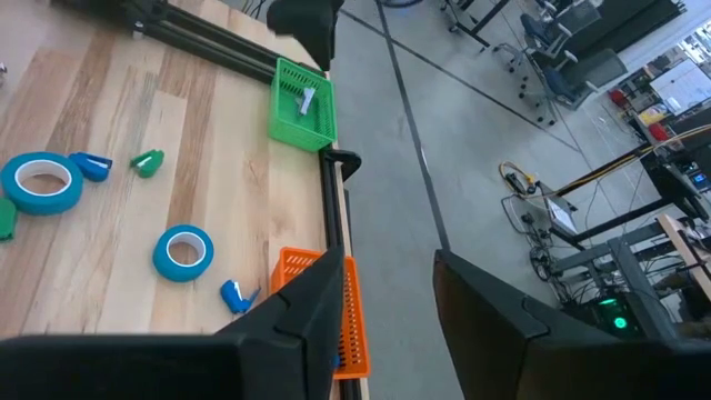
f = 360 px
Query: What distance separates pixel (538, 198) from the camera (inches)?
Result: 126.4 inches
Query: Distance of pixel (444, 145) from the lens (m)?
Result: 2.858 metres
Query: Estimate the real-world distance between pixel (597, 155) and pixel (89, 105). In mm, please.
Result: 6034 millimetres
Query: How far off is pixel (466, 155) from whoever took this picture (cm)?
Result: 298.6 centimetres
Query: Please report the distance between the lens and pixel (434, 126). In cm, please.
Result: 292.3 centimetres
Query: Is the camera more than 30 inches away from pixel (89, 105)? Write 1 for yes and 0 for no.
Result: 0
